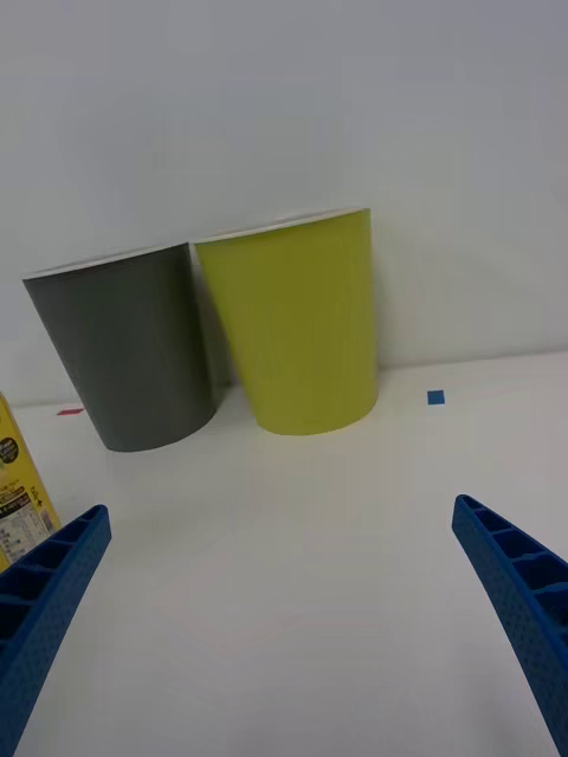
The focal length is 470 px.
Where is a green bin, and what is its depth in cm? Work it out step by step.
Pixel: (303, 332)
Opposite edges: (281, 226), (324, 431)
Size in the image = sqrt((324 - 281)^2 + (431 - 226)^2) = 209 px
True size ≈ 23.0 cm
Distance = focal length * true size / size in the image = 470 * 23.0 / 209 = 51.7 cm
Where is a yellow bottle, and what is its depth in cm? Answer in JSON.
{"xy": [19, 497], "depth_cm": 35.2}
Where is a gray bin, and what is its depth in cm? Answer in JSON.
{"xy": [130, 355], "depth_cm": 52.1}
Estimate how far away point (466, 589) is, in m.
0.30
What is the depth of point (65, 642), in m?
0.32
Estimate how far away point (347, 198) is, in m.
0.59
